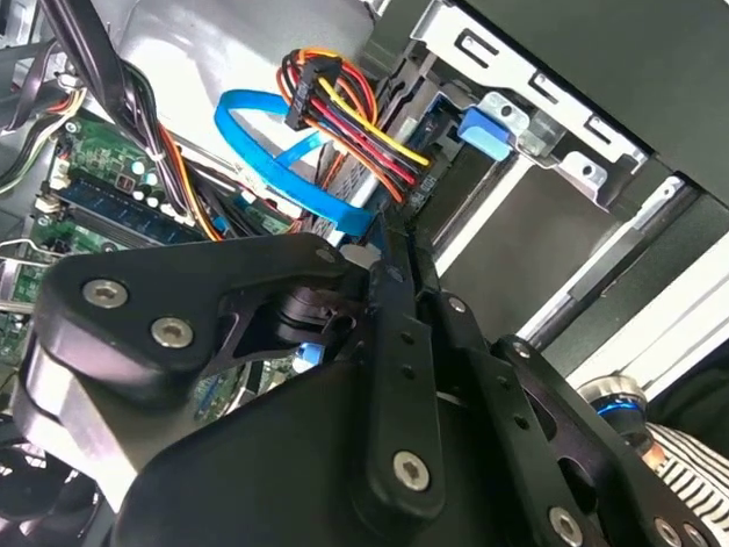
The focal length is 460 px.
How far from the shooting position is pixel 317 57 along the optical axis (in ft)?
0.461

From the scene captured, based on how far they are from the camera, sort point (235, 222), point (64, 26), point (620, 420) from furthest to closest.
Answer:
point (620, 420) > point (235, 222) > point (64, 26)

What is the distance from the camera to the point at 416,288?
0.134 meters

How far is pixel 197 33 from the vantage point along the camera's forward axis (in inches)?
10.43

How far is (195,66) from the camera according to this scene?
0.901ft

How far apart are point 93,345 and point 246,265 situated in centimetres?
3.4

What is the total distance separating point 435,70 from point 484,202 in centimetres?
5.1

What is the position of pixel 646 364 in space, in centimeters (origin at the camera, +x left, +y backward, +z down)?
(-25.7, -41.8, 8.3)

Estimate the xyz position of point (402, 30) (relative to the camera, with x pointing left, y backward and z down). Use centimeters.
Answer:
(-1.0, -11.9, -6.3)

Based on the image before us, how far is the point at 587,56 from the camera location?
0.119 meters

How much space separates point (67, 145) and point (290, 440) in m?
0.284

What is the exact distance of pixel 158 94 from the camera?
11.14 inches

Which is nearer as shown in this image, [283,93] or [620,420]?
[283,93]

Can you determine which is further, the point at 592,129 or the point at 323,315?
the point at 592,129

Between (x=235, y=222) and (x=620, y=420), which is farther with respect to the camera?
(x=620, y=420)

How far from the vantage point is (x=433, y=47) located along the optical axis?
0.399ft

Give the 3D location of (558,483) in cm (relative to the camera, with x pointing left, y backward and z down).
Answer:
(-3.1, -7.3, 3.3)

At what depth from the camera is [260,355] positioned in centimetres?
11.1

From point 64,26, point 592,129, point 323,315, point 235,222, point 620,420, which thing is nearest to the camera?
point 323,315

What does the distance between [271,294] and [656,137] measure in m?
0.118

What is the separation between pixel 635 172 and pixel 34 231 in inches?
13.66

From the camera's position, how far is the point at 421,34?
0.120m
